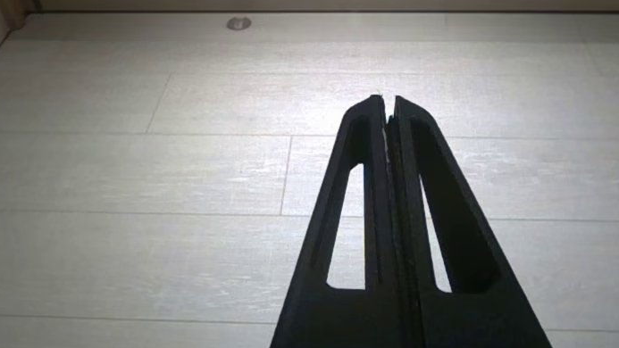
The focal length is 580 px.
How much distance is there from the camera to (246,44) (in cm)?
134.0

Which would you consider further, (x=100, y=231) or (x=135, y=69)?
(x=135, y=69)

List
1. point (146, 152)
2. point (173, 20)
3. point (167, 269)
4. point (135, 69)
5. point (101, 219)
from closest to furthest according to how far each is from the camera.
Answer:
point (167, 269) → point (101, 219) → point (146, 152) → point (135, 69) → point (173, 20)

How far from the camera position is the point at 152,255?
0.955 meters

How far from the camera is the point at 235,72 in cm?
126.6

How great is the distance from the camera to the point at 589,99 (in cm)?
113.7

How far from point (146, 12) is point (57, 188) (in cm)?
58.1

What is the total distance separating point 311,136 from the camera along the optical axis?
110.9 centimetres

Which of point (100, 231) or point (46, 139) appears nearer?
point (100, 231)

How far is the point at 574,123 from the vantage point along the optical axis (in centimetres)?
109.4

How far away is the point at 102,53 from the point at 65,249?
0.555 metres

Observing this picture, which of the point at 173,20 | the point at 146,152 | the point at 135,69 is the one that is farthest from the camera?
the point at 173,20

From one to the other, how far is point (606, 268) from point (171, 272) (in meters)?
0.671

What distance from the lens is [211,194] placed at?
1031 millimetres

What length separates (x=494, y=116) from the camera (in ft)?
3.673

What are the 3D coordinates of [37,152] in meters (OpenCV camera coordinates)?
(-0.523, -0.044, 1.140)

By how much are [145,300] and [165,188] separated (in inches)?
8.75

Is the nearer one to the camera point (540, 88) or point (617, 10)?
point (540, 88)

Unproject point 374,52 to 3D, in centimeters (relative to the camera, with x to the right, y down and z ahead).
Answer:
(14.8, -27.6, 129.0)

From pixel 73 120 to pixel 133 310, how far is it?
19.01 inches

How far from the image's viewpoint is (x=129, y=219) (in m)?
1.010

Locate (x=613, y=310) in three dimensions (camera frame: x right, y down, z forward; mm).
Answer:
(436, 195, 821)

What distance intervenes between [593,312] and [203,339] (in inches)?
22.00
